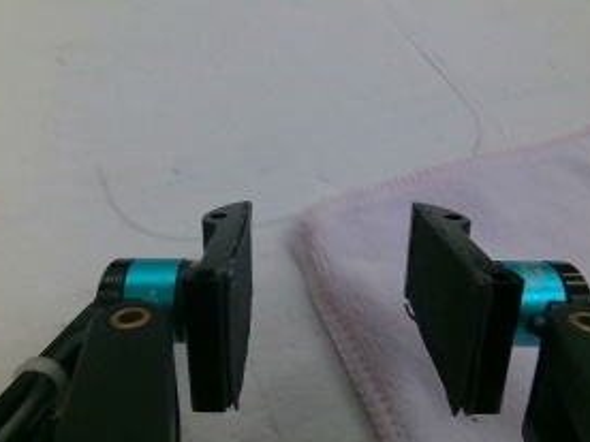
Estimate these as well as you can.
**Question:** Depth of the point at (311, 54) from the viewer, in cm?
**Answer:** Approx. 20.0 cm

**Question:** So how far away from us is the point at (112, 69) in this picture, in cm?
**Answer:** Approx. 17.7 cm

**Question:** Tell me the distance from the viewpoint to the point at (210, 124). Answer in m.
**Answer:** Approx. 0.167 m

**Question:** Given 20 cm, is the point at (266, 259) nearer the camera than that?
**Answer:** Yes

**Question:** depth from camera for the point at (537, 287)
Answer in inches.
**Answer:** Approx. 3.1 in

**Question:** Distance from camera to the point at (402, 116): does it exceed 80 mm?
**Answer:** Yes

